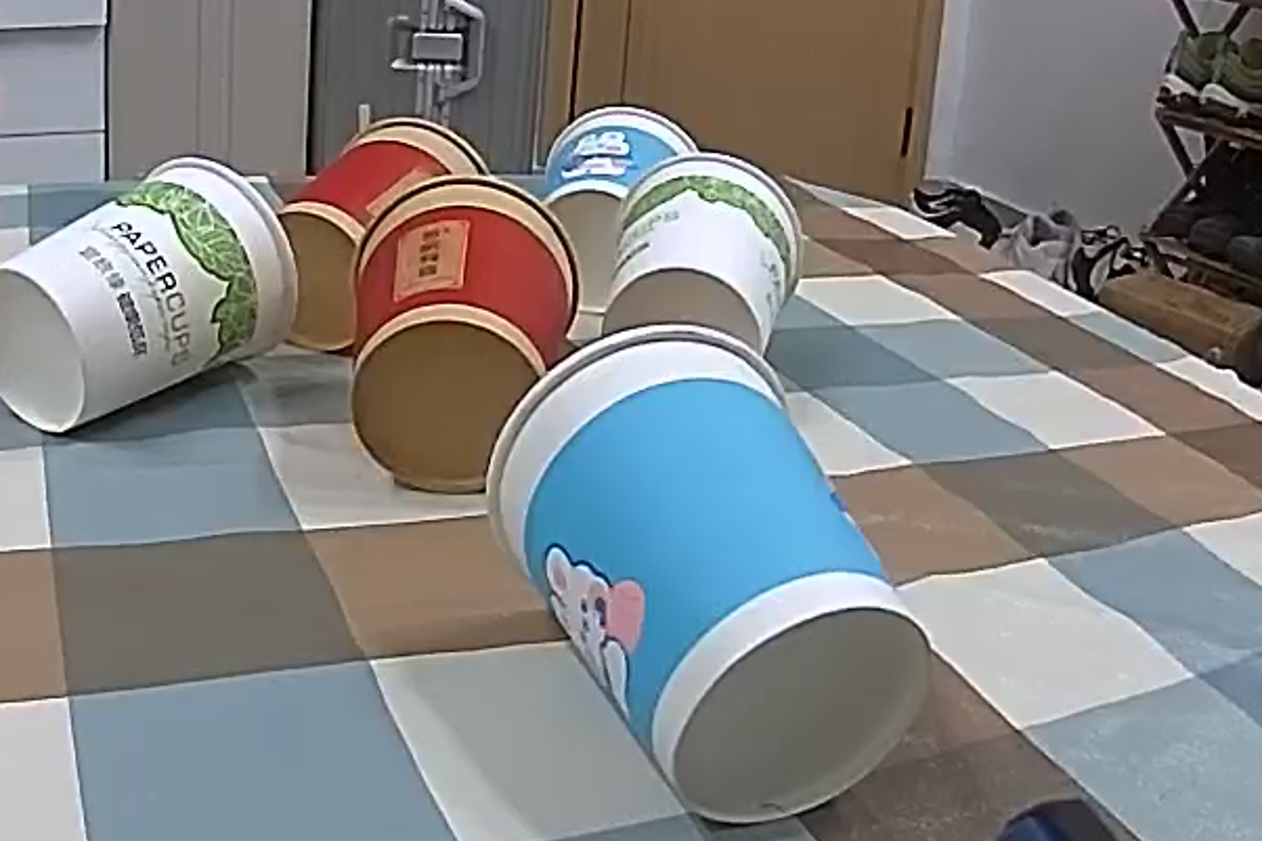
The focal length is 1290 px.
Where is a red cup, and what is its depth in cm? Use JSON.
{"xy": [460, 277], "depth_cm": 35.2}
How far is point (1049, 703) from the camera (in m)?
0.272
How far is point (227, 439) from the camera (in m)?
0.381
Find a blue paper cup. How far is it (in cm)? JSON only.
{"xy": [659, 496], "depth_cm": 23.8}
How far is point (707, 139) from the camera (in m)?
2.643
